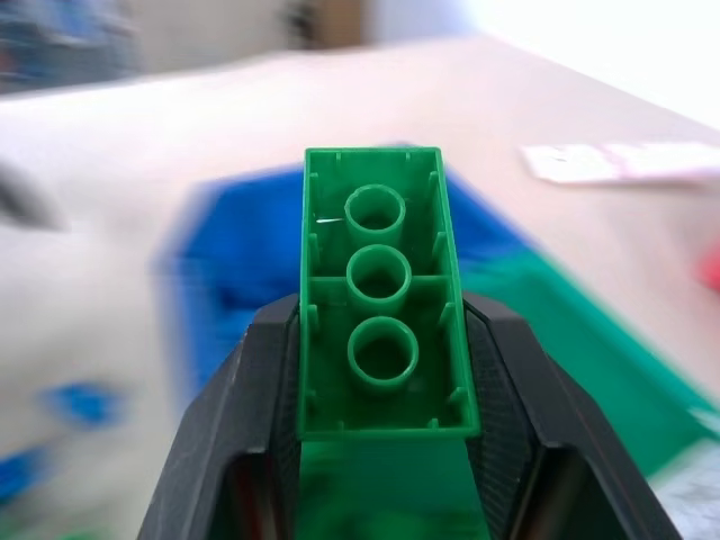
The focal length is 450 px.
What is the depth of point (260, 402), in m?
0.061
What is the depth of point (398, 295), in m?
0.080
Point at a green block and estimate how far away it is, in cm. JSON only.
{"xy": [351, 354], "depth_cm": 7.6}
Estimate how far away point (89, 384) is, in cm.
24.2
